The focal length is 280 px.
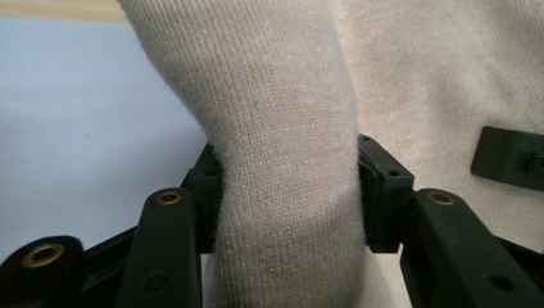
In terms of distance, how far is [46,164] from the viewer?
0.20 meters

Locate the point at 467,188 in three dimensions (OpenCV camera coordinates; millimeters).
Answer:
(95, 16, 134)

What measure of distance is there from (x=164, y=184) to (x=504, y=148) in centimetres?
21.9

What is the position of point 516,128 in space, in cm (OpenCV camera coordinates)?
(10.5, -1.1, 11.9)

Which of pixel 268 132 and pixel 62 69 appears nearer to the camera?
pixel 268 132

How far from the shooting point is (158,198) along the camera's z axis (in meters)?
0.07

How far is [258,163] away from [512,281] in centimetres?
5.7

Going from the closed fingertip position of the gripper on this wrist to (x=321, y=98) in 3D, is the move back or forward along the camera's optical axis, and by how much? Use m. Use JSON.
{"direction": "back", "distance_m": 0.030}

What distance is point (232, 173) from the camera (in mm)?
78

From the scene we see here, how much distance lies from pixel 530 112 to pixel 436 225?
9.8 cm

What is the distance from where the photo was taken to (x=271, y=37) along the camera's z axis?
0.251ft

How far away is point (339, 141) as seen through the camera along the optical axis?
8.3 centimetres

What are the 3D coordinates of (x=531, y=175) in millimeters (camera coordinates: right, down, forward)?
(116, 9, 123)

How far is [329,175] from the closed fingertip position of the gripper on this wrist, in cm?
3.3

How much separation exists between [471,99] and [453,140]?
20 millimetres

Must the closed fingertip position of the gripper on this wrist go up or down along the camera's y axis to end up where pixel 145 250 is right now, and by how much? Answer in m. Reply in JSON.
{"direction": "down", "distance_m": 0.018}

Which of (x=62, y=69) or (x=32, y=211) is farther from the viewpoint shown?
(x=62, y=69)

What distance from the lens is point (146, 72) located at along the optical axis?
0.833 feet

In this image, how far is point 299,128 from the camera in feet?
0.26

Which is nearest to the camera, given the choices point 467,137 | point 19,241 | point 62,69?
point 467,137

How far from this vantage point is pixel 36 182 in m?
0.20

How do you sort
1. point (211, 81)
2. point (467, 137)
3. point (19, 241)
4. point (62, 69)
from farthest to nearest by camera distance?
point (62, 69) → point (19, 241) → point (467, 137) → point (211, 81)

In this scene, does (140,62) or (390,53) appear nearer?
(390,53)

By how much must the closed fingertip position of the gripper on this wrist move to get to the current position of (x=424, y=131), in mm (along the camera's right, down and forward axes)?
(62, -13, 19)

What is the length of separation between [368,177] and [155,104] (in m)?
0.22

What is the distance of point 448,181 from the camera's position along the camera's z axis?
0.443 feet

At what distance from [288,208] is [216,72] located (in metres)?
0.04
